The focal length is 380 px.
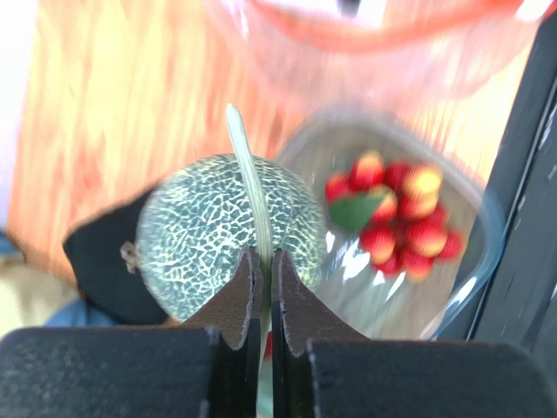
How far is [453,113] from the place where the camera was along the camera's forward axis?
45.1 centimetres

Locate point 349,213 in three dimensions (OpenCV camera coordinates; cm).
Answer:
(7.3, 0.4, 39.0)

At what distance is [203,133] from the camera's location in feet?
1.752

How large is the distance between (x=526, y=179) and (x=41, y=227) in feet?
2.337

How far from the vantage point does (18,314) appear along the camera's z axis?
49.4 centimetres

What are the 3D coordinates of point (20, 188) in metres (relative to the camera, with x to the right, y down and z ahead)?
(-0.439, -0.034, 0.625)

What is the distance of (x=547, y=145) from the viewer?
16.81 inches

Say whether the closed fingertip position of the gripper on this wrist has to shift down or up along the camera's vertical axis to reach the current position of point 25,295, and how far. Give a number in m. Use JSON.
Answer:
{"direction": "down", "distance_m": 0.101}

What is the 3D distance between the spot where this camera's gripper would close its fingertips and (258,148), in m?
0.380

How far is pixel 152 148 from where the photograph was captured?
556 millimetres

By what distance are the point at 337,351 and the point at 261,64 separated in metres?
0.517

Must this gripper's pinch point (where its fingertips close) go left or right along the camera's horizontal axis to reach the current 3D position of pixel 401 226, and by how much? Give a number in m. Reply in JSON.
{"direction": "right", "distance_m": 0.140}

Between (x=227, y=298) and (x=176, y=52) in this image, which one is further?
(x=176, y=52)

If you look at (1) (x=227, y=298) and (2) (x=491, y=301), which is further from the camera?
(2) (x=491, y=301)

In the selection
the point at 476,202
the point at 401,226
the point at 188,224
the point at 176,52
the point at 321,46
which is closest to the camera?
the point at 188,224

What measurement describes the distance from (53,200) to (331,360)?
68.9 centimetres

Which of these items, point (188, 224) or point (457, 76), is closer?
point (188, 224)

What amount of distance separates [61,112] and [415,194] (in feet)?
1.801

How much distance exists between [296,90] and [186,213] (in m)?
0.377

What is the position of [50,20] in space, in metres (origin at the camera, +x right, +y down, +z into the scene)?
(-0.362, -0.299, 0.586)

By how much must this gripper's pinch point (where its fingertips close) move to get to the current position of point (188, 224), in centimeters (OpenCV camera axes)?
(-3.4, -1.4, 0.8)

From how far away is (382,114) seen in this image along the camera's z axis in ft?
1.531

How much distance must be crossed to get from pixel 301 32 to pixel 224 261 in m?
0.424

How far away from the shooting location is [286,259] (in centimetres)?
13.0

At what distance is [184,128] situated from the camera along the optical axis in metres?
0.541

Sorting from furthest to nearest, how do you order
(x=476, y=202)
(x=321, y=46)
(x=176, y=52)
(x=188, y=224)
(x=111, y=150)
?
(x=111, y=150) → (x=176, y=52) → (x=321, y=46) → (x=476, y=202) → (x=188, y=224)

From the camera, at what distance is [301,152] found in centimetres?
49.8
